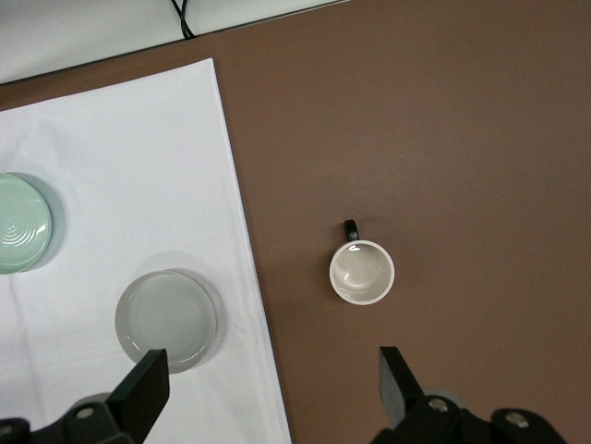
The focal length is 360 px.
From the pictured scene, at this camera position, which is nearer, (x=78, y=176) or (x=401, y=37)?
(x=401, y=37)

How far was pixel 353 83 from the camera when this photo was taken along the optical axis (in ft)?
1.963

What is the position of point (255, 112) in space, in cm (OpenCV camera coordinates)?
(-7.3, -19.1, 61.5)

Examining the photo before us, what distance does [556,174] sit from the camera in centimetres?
57.4

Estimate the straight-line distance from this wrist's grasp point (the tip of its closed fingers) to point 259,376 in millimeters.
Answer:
512

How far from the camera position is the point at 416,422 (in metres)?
0.097

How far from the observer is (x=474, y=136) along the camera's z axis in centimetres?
58.3

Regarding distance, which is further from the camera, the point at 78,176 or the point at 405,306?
the point at 78,176

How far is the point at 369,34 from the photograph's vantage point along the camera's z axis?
0.593 meters

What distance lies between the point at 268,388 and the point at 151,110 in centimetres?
53.1

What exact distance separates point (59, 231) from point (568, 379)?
36.18 inches

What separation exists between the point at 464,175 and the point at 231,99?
415 millimetres

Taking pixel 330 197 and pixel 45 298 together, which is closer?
pixel 330 197

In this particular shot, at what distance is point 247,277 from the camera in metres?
0.624

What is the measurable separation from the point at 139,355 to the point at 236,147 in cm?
41.2

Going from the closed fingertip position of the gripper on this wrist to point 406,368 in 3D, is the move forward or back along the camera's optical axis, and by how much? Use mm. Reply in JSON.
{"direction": "back", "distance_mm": 36}

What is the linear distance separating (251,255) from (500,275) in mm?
419

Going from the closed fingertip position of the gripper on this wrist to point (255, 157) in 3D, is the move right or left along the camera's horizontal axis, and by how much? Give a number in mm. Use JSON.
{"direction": "left", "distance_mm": 62}

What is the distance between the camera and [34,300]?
26.03 inches

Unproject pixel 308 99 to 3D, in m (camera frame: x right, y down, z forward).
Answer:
(0.019, -0.210, 0.606)

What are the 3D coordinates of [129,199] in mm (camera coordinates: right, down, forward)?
(-302, -43, 639)

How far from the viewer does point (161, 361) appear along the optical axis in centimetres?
14.2

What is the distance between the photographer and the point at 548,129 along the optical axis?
0.572 m

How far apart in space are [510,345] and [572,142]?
1.131 feet

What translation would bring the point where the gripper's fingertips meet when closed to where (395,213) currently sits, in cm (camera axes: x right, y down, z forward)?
(17.5, -7.7, 43.6)
